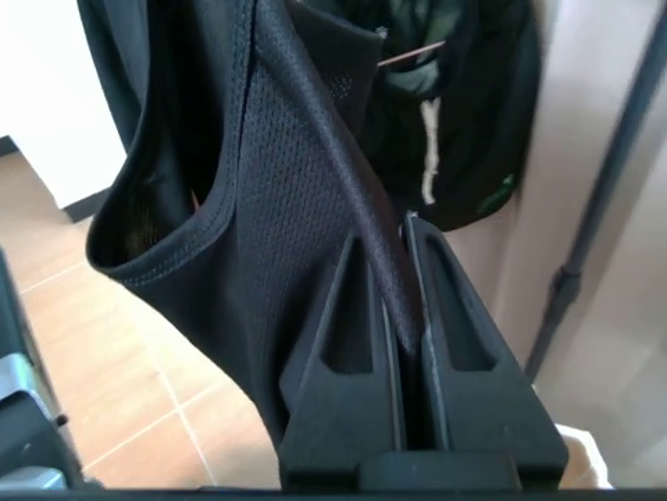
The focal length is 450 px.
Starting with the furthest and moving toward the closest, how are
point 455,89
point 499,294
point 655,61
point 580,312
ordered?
point 499,294 > point 580,312 > point 455,89 > point 655,61

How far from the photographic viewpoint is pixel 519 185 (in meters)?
0.823

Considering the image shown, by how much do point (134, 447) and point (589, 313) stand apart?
124.5cm

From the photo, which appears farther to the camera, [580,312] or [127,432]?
[127,432]

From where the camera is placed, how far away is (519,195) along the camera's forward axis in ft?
2.744

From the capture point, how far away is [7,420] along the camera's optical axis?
43.8cm

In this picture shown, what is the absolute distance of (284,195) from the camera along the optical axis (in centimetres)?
13.0

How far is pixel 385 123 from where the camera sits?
0.647 m

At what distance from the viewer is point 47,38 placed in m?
1.577

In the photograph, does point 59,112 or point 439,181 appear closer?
point 439,181

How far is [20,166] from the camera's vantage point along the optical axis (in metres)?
2.293

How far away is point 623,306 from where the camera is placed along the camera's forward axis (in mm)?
744

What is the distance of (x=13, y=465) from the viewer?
416 millimetres

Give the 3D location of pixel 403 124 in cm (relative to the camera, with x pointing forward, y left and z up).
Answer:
(65.4, -10.4, 18.5)

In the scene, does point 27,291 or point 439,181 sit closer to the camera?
point 439,181

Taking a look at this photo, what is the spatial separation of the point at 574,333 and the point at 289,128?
909 mm

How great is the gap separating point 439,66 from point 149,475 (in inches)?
49.59

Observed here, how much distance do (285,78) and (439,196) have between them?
678 millimetres

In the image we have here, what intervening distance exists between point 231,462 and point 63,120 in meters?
1.405

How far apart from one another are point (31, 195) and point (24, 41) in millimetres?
810

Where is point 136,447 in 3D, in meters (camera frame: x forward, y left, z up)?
(1.304, 0.561, -0.564)

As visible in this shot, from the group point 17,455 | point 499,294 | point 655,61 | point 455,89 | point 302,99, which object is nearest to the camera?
point 302,99

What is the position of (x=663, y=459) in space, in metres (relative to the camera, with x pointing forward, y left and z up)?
(0.838, -0.657, -0.417)
